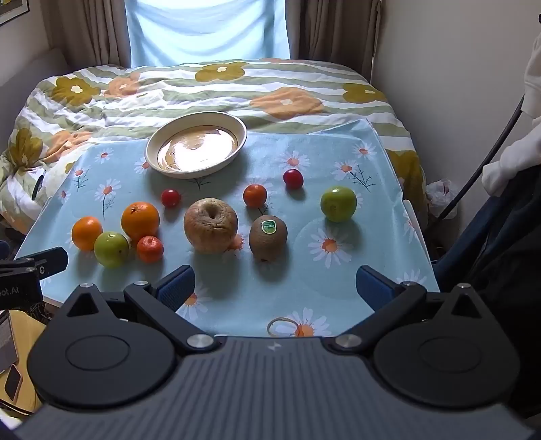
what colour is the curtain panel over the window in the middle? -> light blue
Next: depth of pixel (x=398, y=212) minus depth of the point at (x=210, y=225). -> 7.3 centimetres
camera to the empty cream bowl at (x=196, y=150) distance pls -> 47.7 centimetres
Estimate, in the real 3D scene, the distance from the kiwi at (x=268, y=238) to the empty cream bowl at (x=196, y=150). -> 27.0 centimetres
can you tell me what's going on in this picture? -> a black gripper is over a bed where various round fruits and a shallow bowl are laid out on a daisy-print cloth.
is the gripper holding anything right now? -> no, there's nothing between its jaws.
